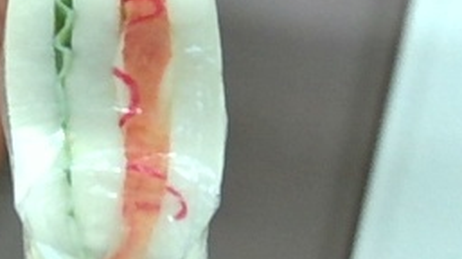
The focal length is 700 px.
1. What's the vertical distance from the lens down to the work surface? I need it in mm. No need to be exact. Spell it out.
Three hundred thirty-two millimetres.
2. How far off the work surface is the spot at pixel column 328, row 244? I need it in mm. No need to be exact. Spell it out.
Zero millimetres.
